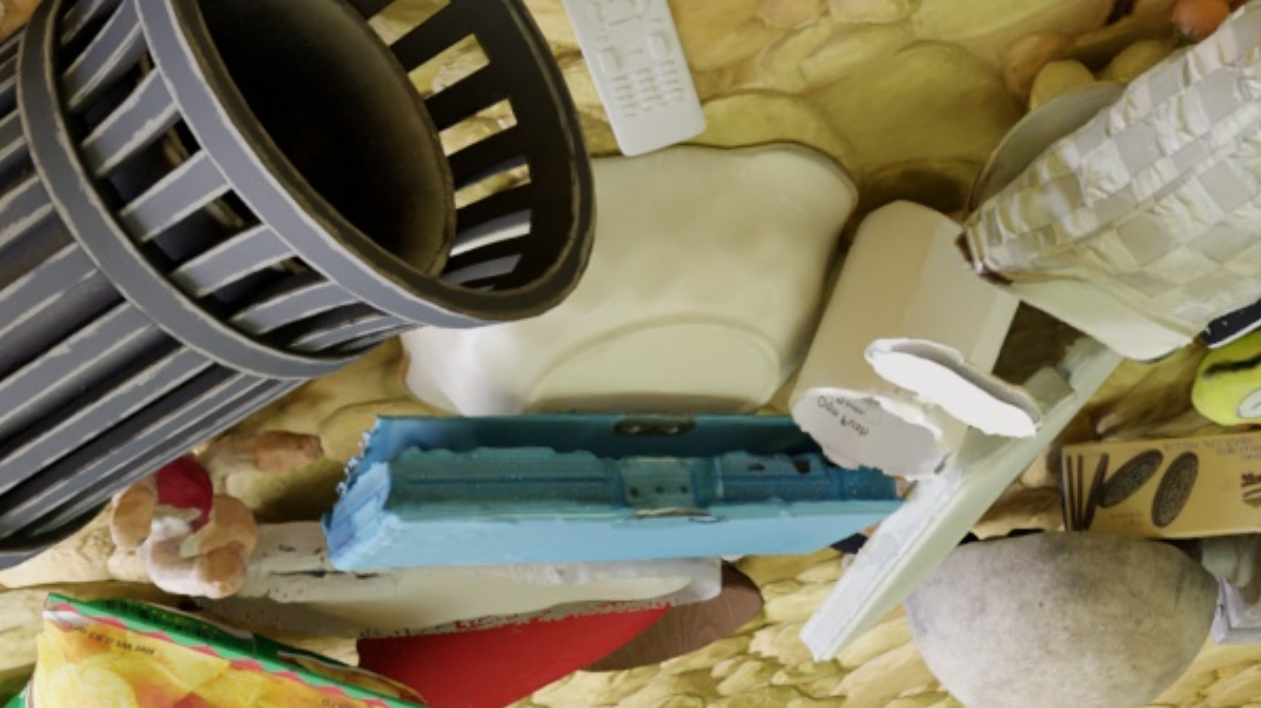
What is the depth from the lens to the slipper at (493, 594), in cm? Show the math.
Opposite edges: (245, 574), (717, 594)
Actual span across the line of sight ≈ 22.1 cm
Span in the image = √((717 − 245)² + (594 − 574)²) = 472 px
Focal length ≈ 1930 px
Depth = focal length × actual span ÷ span in the image = 1930 × 22.1 ÷ 472 = 90.4 cm
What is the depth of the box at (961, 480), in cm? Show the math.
Opposite edges: (1102, 345), (807, 650)
Actual span across the line of sight ≈ 20.9 cm
Span in the image = √((1102 − 807)² + (650 − 345)²) = 424 px
Depth = focal length × actual span ÷ span in the image = 1930 × 20.9 ÷ 424 = 95.1 cm
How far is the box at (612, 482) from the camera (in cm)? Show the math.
Opposite edges: (338, 493), (901, 493)
Actual span across the line of sight ≈ 24.0 cm
Span in the image = 901 − 338 = 563 px
Depth = focal length × actual span ÷ span in the image = 1930 × 24.0 ÷ 563 = 82.3 cm
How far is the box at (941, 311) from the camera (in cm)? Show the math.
Opposite edges: (908, 201), (908, 481)
Actual span across the line of sight ≈ 11.4 cm
Span in the image = 481 − 201 = 280 px
Depth = focal length × actual span ÷ span in the image = 1930 × 11.4 ÷ 280 = 78.6 cm
